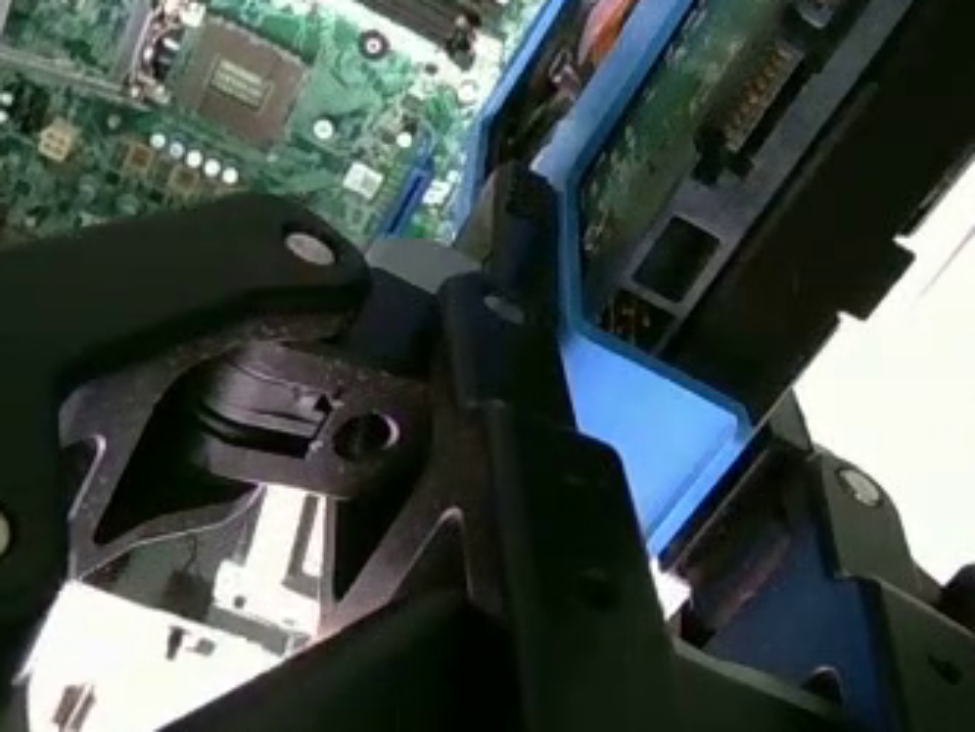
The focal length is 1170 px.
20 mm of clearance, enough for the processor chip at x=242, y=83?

No.

